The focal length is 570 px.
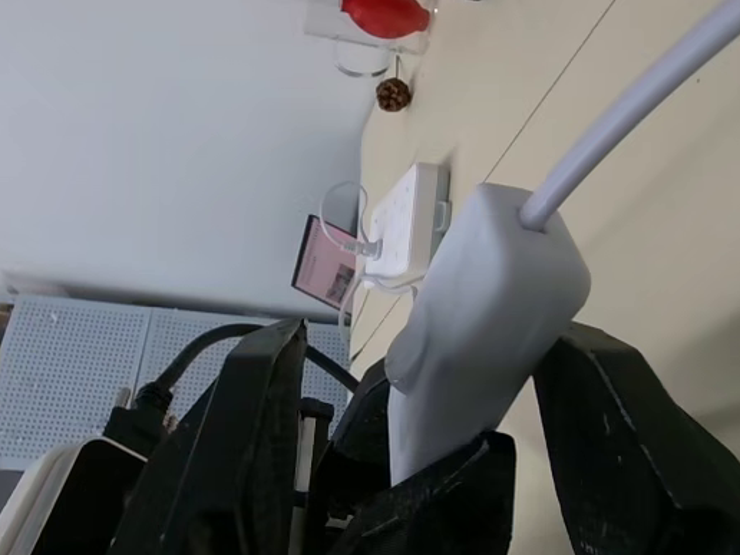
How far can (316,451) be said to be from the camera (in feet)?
0.533

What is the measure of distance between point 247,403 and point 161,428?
0.126m

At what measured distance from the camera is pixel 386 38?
532 mm

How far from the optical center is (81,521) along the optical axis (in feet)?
0.443

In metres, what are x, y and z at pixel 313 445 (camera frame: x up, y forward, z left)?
(-0.049, 0.164, 0.017)

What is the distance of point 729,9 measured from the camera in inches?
2.44

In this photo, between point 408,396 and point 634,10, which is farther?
point 634,10

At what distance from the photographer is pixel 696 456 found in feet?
0.208

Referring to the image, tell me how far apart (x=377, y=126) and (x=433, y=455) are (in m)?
0.681

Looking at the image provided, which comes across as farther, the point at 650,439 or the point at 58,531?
the point at 58,531

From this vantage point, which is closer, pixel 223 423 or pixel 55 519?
pixel 223 423

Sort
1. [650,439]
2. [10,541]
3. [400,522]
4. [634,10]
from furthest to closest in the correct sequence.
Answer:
[634,10]
[10,541]
[400,522]
[650,439]

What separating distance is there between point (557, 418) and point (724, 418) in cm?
10.1

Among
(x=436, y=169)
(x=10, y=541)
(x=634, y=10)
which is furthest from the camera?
(x=436, y=169)

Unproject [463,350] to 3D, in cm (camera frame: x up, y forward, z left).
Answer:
(-1.0, 7.8, -1.3)

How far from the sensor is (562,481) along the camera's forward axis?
8.7cm

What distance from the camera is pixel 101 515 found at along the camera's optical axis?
13.9 centimetres

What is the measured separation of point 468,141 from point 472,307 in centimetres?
35.6

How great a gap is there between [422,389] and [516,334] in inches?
0.66

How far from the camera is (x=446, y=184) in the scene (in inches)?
17.06

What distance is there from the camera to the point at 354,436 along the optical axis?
0.137m

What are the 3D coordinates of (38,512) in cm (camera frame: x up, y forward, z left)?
(-5.6, 13.1, 7.9)
